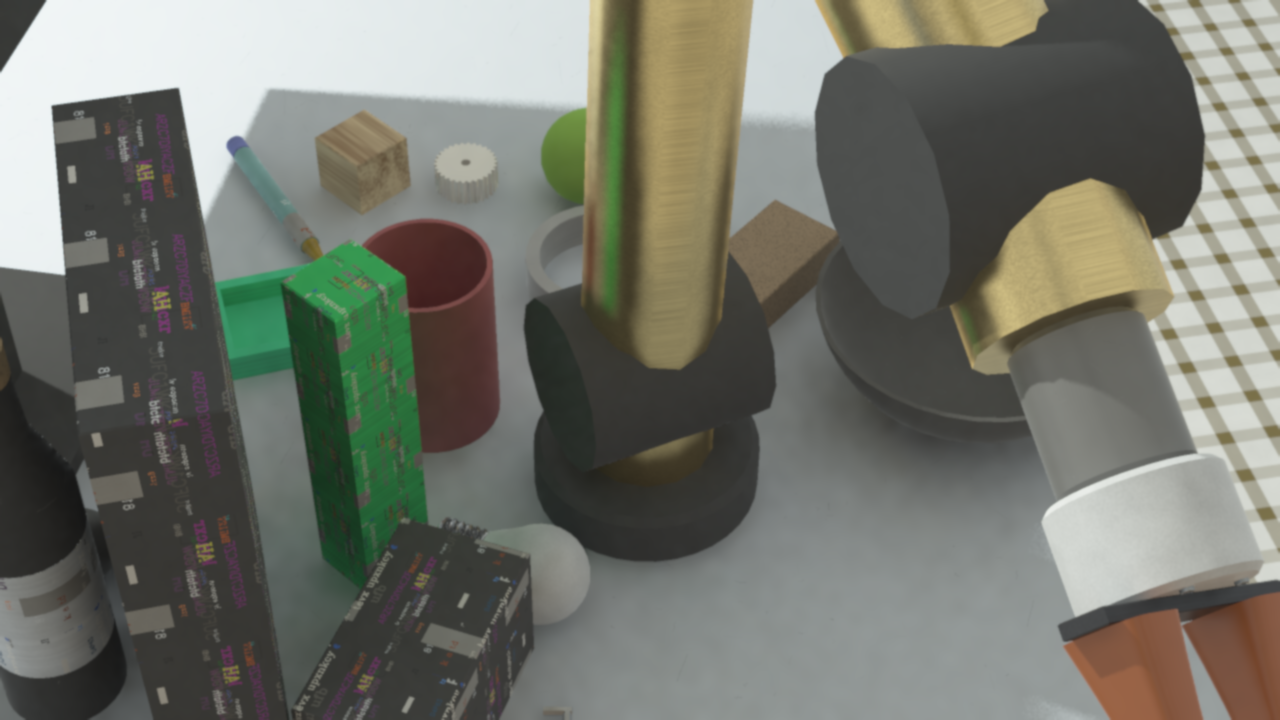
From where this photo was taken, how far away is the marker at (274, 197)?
51 in

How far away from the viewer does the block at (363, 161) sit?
50 in

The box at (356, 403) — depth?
39 in

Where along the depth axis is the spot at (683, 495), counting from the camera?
43 in

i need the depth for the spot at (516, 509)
44 in

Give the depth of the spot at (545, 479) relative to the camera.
43 in

